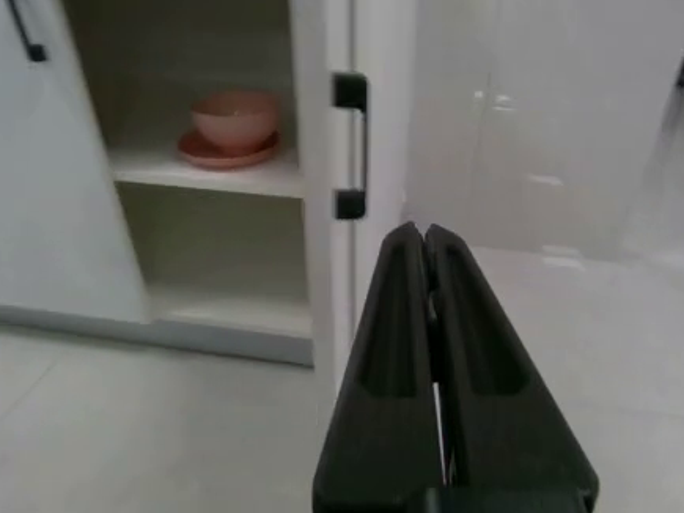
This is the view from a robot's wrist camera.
What's the z-distance of the surface at (187,239) from the camera? Answer in inches. Digits only.

45.2

Judging from the image, how far is the surface at (38,44) from the surface at (187,239)? Answer in inches. Digits only.

20.3

What distance is there between the surface at (469,197) and the surface at (599,5)? Answer in inches. Digits only.

21.1

Could you estimate how far the surface at (38,44) is from the camera? Answer in inches. Digits only.

27.4

